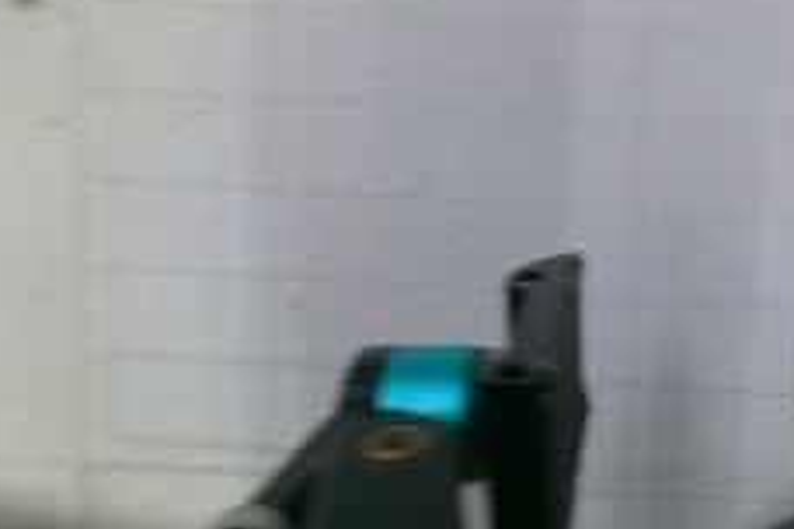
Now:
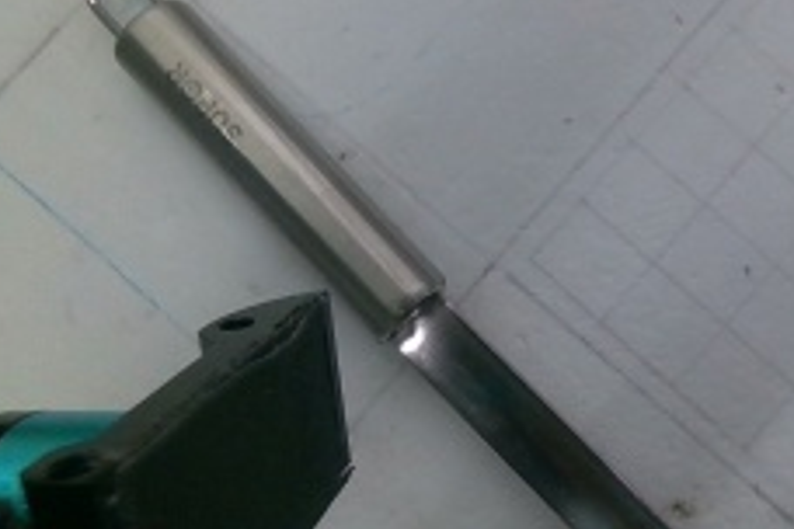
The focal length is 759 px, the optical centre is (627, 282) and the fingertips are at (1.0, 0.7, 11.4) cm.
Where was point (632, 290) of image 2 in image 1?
[214, 397]
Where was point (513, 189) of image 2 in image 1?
[43, 390]
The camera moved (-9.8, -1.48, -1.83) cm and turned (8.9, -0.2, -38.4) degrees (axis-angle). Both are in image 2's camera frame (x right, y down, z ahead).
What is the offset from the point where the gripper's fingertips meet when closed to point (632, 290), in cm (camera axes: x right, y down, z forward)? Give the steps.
Same point in image 1: (214, 397)
Lens distortion: small
Corrected for the turn = (214, 397) rotated by (-8.9, 0.2, 38.4) degrees = (195, 225)
Disparity in x = 195 - 632 = -437 px
Pixels from centre = 195 - 627 = -432 px
Depth = (focal length × move right - pixels from centre × move ahead) / disparity = (759 × (-9.8) - (-432) × (-1.83)) / (-437) = (-7438.2 - 790.56) / (-437) = -8228.76 / (-437) = 18.8 cm
Right of the camera = (x - centre x) × depth / focal length = (632 - 627) × 18.8 / 759 = 0.1 cm
Down from the camera = (y - centre y) × depth / focal length = (290 - 282) × 18.8 / 759 = 0.2 cm
Offset = (right, down, depth) - fingertips = (0.1, 0.2, 18.8) - (1.0, 0.7, 11.4) = (-0.9, -0.5, 7.4) cm
Between the fingers? no
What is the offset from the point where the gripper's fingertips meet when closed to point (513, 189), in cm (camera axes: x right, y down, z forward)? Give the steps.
Same point in image 1: (43, 390)
Lens distortion: small
Corrected for the turn = (43, 390) rotated by (-8.9, 0.2, 38.4) degrees = (72, 116)
Disparity in x = 72 - 513 = -441 px
Pixels from centre = 72 - 627 = -555 px
Depth = (focal length × move right - pixels from centre × move ahead) / disparity = (759 × (-9.8) - (-555) × (-1.83)) / (-441) = (-7438.2 - 1015.65) / (-441) = -8453.85 / (-441) = 19.2 cm
Right of the camera = (x - centre x) × depth / focal length = (513 - 627) × 19.2 / 759 = -2.9 cm
Down from the camera = (y - centre y) × depth / focal length = (189 - 282) × 19.2 / 759 = -2.4 cm
Offset = (right, down, depth) - fingertips = (-2.9, -2.4, 19.2) - (1.0, 0.7, 11.4) = (-3.9, -3.1, 7.8) cm
Between the fingers? no
